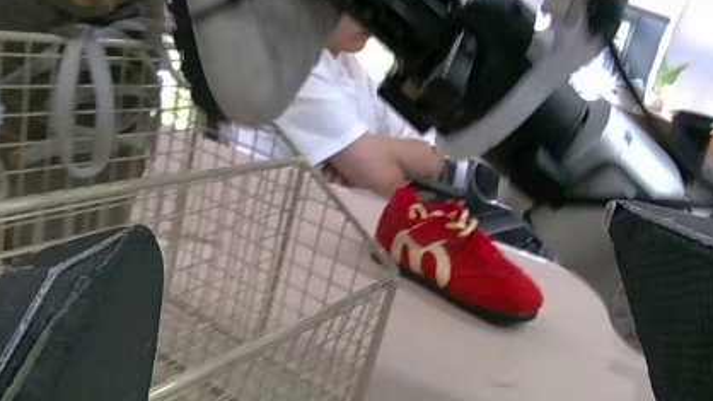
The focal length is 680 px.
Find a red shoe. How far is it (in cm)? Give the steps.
Pixel: (434, 239)
Endpoints: (390, 197), (514, 322)
Span in pixels = √((514 - 390)² + (322 - 197)²) = 176 px
Actual span ≈ 15.4 cm
Depth = focal length × actual span / span in pixels = 680 × 15.4 / 176 = 59.5 cm
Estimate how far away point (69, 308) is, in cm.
6.9
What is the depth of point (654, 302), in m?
0.088
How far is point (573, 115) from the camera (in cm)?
28.2
